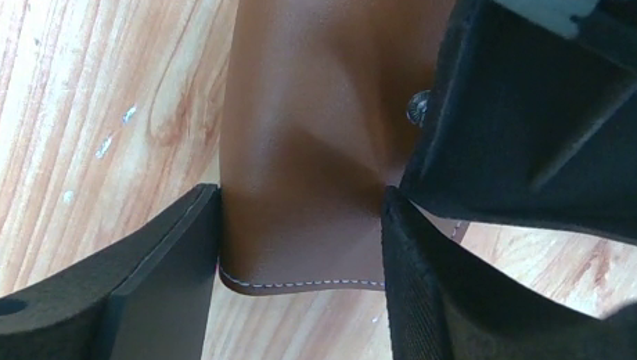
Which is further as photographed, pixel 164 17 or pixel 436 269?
pixel 164 17

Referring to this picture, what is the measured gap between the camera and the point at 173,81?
0.484ft

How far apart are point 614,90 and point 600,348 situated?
5.8cm

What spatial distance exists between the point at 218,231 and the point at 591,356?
11.5 centimetres

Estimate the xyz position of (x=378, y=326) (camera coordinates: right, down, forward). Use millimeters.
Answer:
(19, 45, 193)

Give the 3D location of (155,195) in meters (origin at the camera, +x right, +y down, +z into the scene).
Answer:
(-0.043, 0.004, 0.159)

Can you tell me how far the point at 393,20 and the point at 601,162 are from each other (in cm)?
6.1

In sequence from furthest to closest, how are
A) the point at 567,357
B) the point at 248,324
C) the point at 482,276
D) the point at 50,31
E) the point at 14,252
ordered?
the point at 248,324
the point at 14,252
the point at 50,31
the point at 482,276
the point at 567,357

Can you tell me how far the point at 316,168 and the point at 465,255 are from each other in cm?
5.6

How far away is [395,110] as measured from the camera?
0.14m

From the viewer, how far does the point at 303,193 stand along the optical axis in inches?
5.83

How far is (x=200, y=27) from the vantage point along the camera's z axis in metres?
0.14

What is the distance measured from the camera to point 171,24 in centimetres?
14.2

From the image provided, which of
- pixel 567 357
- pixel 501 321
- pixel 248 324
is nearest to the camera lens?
pixel 567 357

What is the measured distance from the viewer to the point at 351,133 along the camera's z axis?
0.14 m

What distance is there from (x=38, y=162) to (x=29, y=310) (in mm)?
87

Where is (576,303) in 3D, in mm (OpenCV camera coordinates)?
(88, 42, 207)

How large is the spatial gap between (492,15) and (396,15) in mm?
55

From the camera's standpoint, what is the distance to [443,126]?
113 mm

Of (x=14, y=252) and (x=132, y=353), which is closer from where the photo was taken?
(x=132, y=353)

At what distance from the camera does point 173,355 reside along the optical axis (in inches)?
4.24

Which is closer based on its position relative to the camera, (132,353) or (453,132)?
(132,353)

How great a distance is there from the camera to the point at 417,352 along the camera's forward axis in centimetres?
9.3
